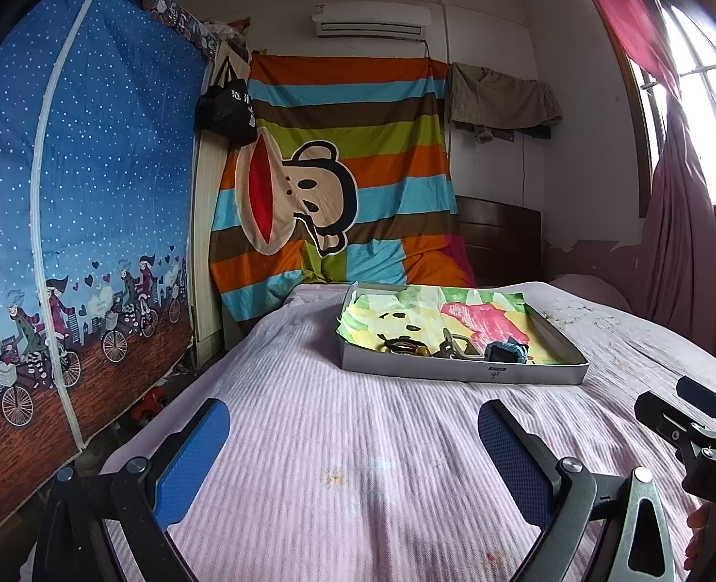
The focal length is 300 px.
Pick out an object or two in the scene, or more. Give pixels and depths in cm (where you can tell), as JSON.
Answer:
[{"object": "pink ribbed bedspread", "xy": [359, 464], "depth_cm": 18.2}, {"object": "shallow grey box", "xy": [461, 371], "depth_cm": 31.6}, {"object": "striped monkey sheet", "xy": [340, 188], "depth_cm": 157.9}, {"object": "blue fabric wardrobe", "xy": [68, 222]}, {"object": "dark bracelet", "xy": [404, 346]}, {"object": "blue watch", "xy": [507, 351], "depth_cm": 32.8}]

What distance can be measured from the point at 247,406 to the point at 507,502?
0.212 m

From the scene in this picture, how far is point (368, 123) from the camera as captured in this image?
62.66 inches

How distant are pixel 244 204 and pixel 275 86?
831 millimetres

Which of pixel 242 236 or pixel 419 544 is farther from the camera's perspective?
pixel 242 236

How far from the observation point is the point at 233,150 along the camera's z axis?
134.3 centimetres

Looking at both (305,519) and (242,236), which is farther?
(242,236)

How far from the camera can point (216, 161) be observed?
1.257m

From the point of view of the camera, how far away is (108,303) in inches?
23.30

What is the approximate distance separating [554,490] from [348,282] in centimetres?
130.2

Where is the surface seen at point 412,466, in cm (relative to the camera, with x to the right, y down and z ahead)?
(4.0, 12.8, 18.9)

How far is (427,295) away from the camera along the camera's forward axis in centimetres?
54.6

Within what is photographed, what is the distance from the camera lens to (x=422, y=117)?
62.63 inches

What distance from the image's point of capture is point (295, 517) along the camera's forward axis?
129 millimetres

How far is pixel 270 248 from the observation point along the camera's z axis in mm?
1320

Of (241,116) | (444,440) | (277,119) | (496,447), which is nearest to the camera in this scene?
(496,447)

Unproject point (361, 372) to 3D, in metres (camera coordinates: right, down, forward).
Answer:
(0.004, 0.090, 0.323)

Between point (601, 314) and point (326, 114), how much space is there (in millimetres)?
1671
